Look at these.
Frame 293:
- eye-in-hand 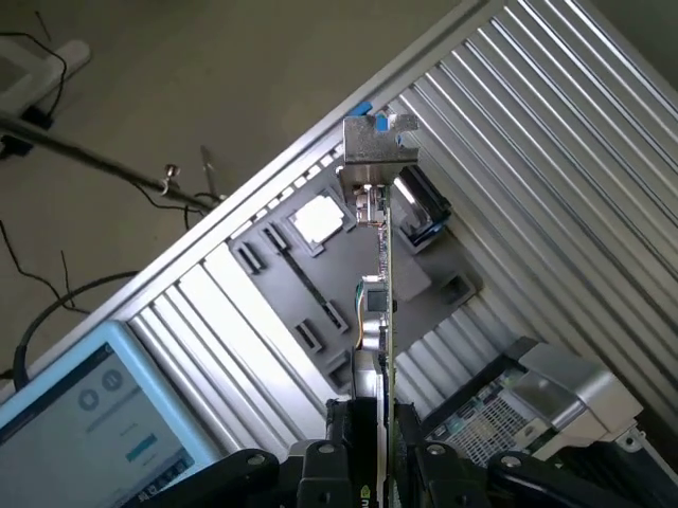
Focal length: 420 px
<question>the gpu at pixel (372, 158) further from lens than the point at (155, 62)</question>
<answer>no</answer>
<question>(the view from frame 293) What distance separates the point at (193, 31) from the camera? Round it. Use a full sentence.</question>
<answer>The distance between the lens and the point at (193, 31) is 140 centimeters.</answer>
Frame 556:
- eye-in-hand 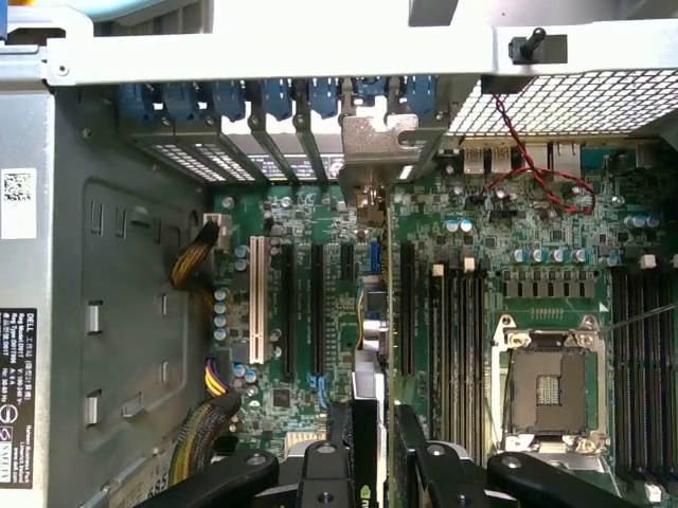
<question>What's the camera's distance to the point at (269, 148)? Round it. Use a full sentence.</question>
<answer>Along the camera's viewing axis, the point at (269, 148) is 21 centimeters out.</answer>
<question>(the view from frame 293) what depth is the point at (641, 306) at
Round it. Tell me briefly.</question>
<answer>The depth of the point at (641, 306) is 46 centimeters.</answer>
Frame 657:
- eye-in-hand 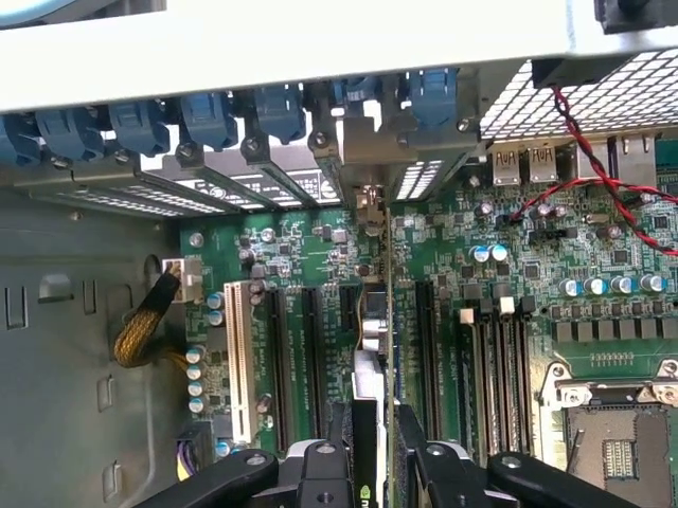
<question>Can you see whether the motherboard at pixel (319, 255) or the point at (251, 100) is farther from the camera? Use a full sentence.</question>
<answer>Of the motherboard at pixel (319, 255) and the point at (251, 100), the one farther from the camera is the motherboard at pixel (319, 255).</answer>
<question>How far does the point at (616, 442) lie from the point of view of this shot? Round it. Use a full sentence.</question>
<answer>The estimated depth of the point at (616, 442) from the camera is 22 centimeters.</answer>
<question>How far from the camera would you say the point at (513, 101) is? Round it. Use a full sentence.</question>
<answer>From where the picture was taken, the point at (513, 101) is about 14 centimeters away.</answer>
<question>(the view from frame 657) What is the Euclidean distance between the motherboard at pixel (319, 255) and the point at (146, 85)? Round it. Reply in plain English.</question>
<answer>Straight-line distance, the motherboard at pixel (319, 255) to the point at (146, 85): 16 centimeters.</answer>
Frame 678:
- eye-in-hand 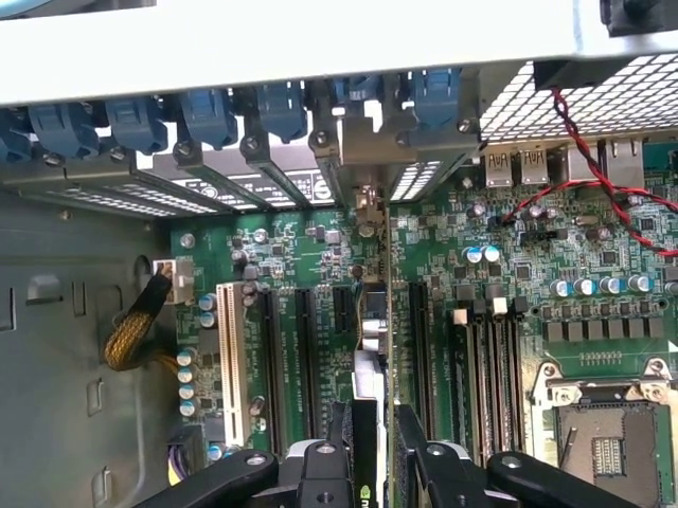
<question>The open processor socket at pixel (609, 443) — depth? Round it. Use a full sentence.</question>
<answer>In camera coordinates, the open processor socket at pixel (609, 443) has a depth of 22 centimeters.</answer>
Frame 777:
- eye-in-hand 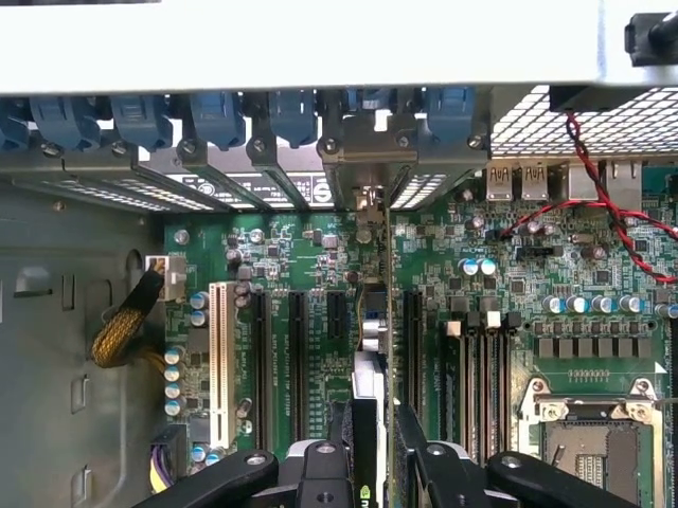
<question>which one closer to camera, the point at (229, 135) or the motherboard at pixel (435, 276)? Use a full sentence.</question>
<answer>Between the motherboard at pixel (435, 276) and the point at (229, 135), the nearer to the camera turns out to be the point at (229, 135).</answer>
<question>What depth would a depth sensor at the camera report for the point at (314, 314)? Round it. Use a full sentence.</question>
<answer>The camera is separated from the point at (314, 314) by 23 centimeters.</answer>
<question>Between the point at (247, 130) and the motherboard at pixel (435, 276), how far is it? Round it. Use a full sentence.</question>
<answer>The actual distance between the motherboard at pixel (435, 276) and the point at (247, 130) is close to 14 centimeters.</answer>
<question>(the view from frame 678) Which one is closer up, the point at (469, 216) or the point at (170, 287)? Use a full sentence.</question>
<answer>From the camera's viewpoint, the closer of the point at (469, 216) and the point at (170, 287) is the point at (170, 287).</answer>
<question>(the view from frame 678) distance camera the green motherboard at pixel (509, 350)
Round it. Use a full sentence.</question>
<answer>The distance between the lens and the green motherboard at pixel (509, 350) is 22 centimeters.</answer>
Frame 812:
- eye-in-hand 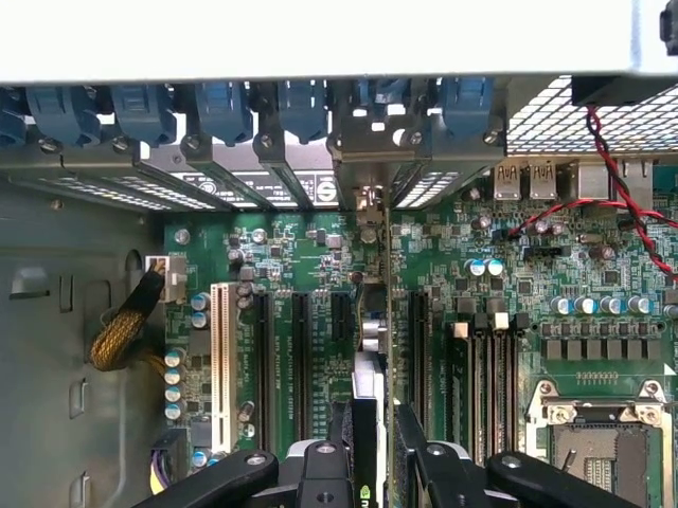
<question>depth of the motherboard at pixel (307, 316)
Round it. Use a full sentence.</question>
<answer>Measured from the camera, the motherboard at pixel (307, 316) is 22 centimeters away.</answer>
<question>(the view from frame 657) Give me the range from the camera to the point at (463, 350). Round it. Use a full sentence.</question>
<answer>Relative to the camera, the point at (463, 350) sits at a depth of 22 centimeters.</answer>
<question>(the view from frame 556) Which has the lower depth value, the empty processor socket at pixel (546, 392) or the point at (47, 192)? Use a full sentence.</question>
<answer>For the empty processor socket at pixel (546, 392) versus the point at (47, 192), closer to the camera is the point at (47, 192).</answer>
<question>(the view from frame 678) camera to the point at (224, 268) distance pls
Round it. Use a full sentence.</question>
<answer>Seen from the camera, the point at (224, 268) lies at a depth of 23 centimeters.</answer>
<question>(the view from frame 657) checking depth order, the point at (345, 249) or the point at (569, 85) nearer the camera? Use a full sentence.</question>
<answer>Of the point at (345, 249) and the point at (569, 85), the shallower in depth is the point at (569, 85).</answer>
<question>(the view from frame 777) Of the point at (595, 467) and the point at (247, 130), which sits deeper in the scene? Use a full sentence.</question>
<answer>Of the point at (595, 467) and the point at (247, 130), the more remote from the camera is the point at (595, 467).</answer>
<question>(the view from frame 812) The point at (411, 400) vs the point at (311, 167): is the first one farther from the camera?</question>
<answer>yes</answer>
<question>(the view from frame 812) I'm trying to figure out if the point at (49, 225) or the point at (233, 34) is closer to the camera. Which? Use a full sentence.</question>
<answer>Out of the point at (49, 225) and the point at (233, 34), closest to the camera is the point at (233, 34).</answer>
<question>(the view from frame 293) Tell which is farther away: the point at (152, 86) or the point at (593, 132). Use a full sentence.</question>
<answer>Of the two, the point at (152, 86) and the point at (593, 132), the farther is the point at (152, 86).</answer>
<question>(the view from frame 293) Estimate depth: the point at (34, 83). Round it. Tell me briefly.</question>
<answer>The point at (34, 83) sits 140 centimeters from the camera.</answer>
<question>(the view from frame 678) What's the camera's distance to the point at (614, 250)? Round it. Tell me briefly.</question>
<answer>The scene depth at the point at (614, 250) is 22 centimeters.</answer>
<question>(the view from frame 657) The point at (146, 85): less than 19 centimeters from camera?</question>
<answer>yes</answer>
